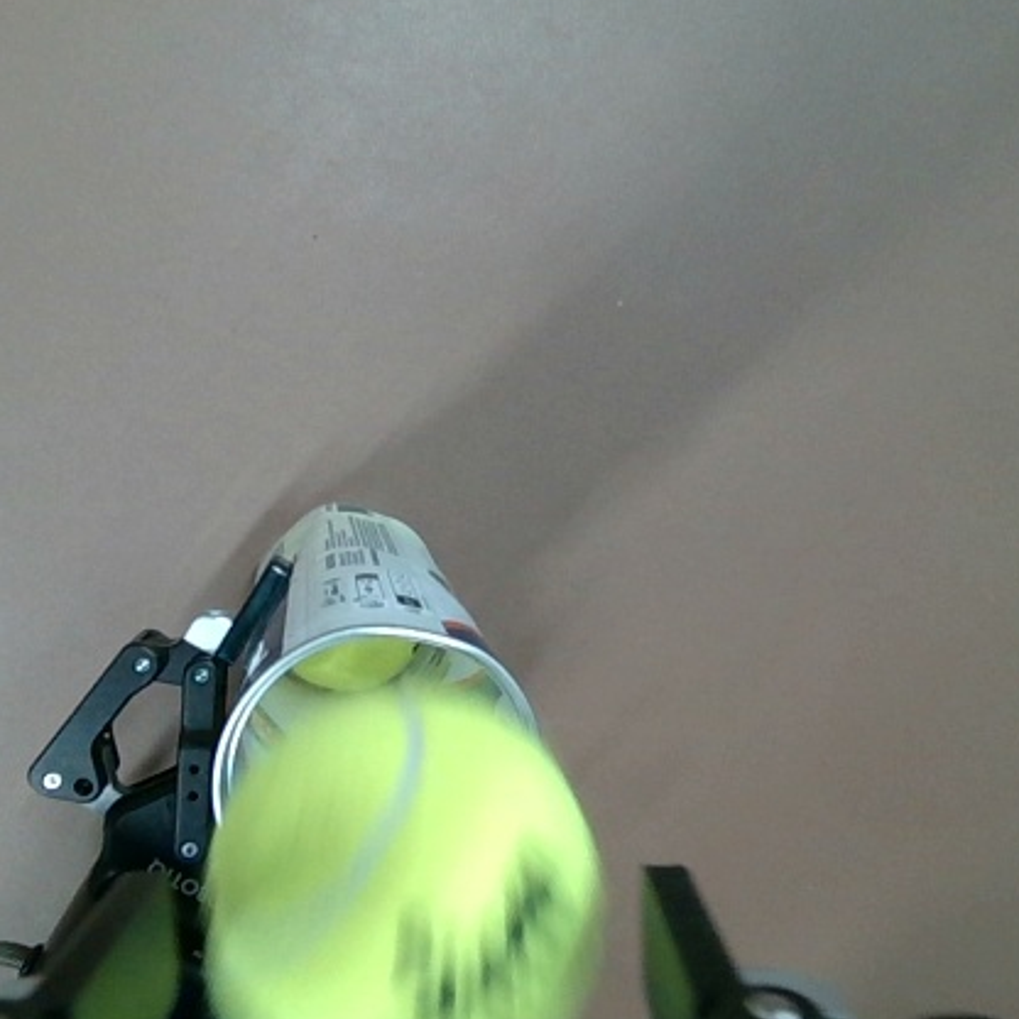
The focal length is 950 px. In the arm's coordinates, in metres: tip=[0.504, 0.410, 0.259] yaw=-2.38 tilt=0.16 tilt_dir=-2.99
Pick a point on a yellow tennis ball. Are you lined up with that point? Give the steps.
Yellow tennis ball: at (407, 907)
Going straight down, the gripper lands at: (409, 897)
Error right in the image ≈ -0.001 m
Error up in the image ≈ 0.004 m
Image right, in the arm's axes = (cos(yaw), sin(yaw)) = (cos(-2.38), sin(-2.38)) = (-0.724, -0.690)
Image up, in the arm's axes = (-sin(yaw), cos(yaw)) = (0.690, -0.724)
Move = error right × image right + error up × image up = -0.001 × (-0.724, -0.690) + 0.004 × (0.690, -0.724) = (0.003, -0.002) m
Target = tip + move = (0.504, 0.410) + (0.003, -0.002) = (0.507, 0.408) m
Length of the move = √(0.003² + (-0.002)²) = 0.004 m
Lined up (within 0.02 m)? 0.004 < 0.02, so yes
